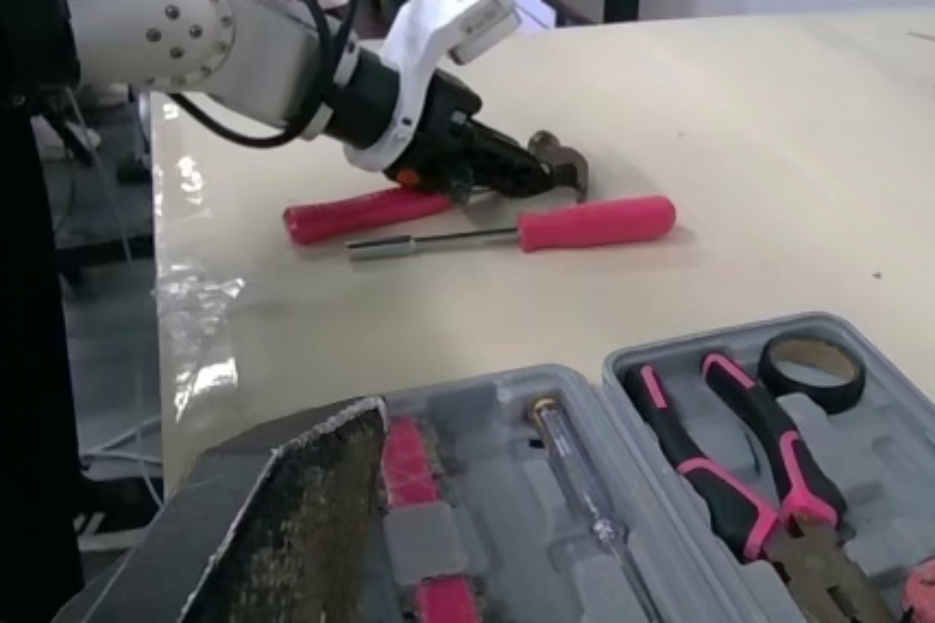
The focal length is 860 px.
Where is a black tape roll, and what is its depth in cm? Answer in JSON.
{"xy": [794, 349], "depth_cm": 36.5}
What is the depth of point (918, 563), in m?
0.277
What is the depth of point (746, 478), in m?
0.310
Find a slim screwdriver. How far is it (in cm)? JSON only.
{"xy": [620, 221], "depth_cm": 45.3}
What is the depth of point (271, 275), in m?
0.427
